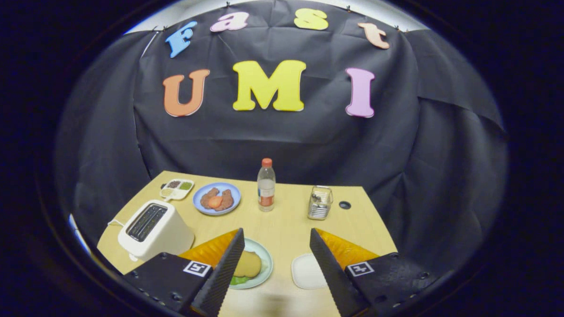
Depth to the point at (183,88), please. Give it in centimetres. A rough figure will do.

64 centimetres.

From the camera, how far is the point at (160,222)? Give it in centimetres. A rough figure will do.

24 centimetres.

Could you estimate how far the point at (371,207) is from the camera? Give it in centimetres. A rough figure will do.

55 centimetres.

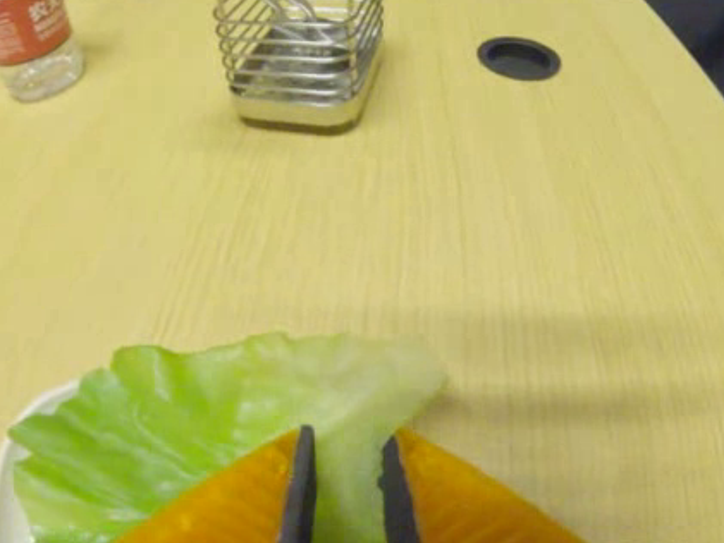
Depth to the point at (88,30), please. Give it in centimetres. A rough figure will do.

38 centimetres.

From the camera, how far is the point at (484,11)? Give it in centimetres. A rough figure will do.

38 centimetres.

Could you estimate how far the point at (669,255) is from the camera? Give it in centimetres. A rough figure will do.

24 centimetres.

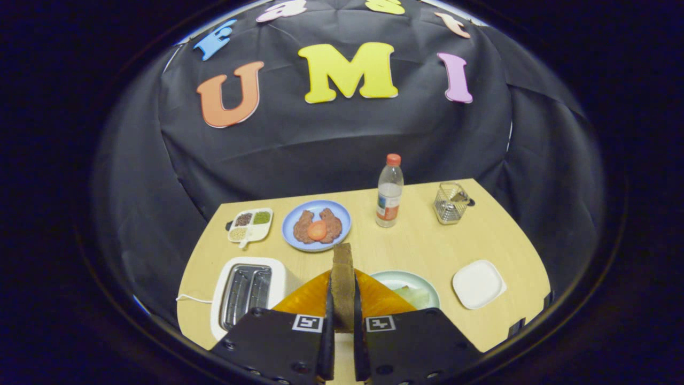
Depth to the point at (303,153), please. Give it in centimetres. A rough figure will do.

66 centimetres.

From the camera, how far is the point at (215,175)? Give it in centimetres. A rough figure will do.

63 centimetres.

Could you estimate how far the point at (312,103) is from the camera? Give it in centimetres. A rough figure will do.

55 centimetres.

